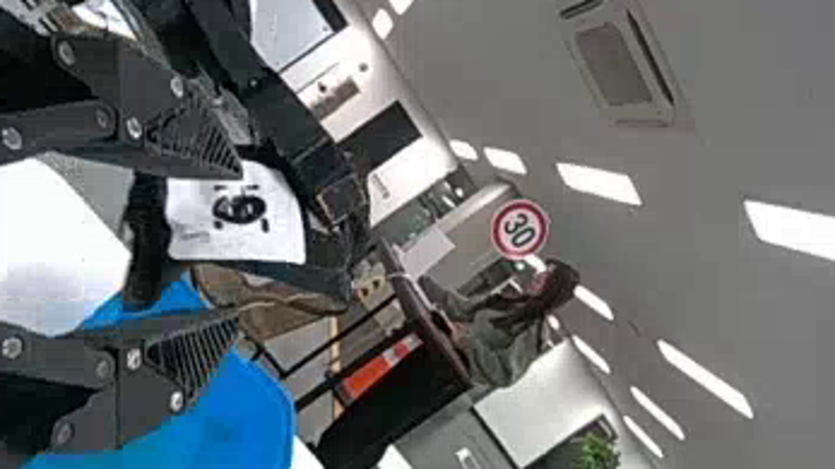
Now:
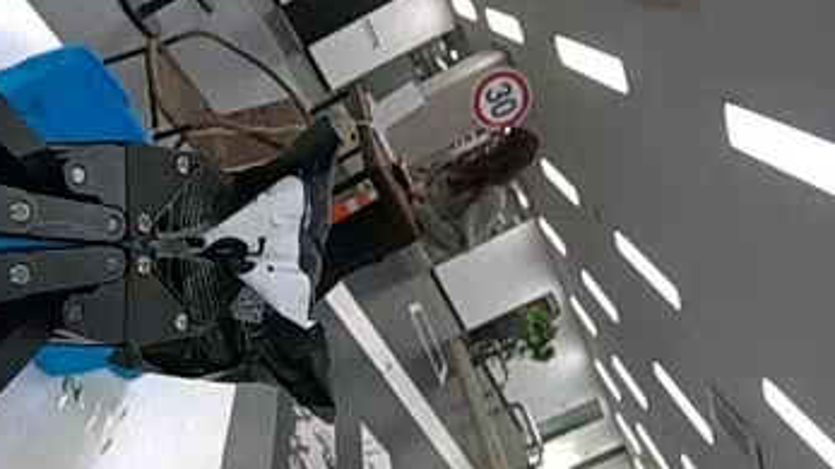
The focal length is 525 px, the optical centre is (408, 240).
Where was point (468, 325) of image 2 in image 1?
[520, 464]
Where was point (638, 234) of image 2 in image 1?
[684, 340]
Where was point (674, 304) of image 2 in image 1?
[745, 412]
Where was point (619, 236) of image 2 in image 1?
[664, 346]
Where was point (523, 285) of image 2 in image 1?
[570, 410]
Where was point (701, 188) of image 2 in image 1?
[740, 286]
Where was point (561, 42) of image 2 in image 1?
[564, 167]
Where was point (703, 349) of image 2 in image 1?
[792, 460]
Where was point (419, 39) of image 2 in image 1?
[425, 184]
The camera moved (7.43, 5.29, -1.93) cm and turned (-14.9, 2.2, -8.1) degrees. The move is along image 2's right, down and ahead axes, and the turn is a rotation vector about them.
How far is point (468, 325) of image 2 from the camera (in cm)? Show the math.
Match in image 1: (520, 464)
Lens distortion: small
Without the rotation = (520, 464) rotated by (14.9, -2.2, 8.1) degrees = (471, 326)
Disparity in x = 471 - 468 = 3 px, too small to triangulate
Depth ≈ 854.7 cm
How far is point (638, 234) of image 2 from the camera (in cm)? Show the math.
Match in image 1: (684, 340)
Lens distortion: small
Without the rotation = (684, 340) rotated by (14.9, -2.2, 8.1) degrees = (646, 237)
Disparity in x = 646 - 638 = 8 px, too small to triangulate
Depth ≈ 492.9 cm
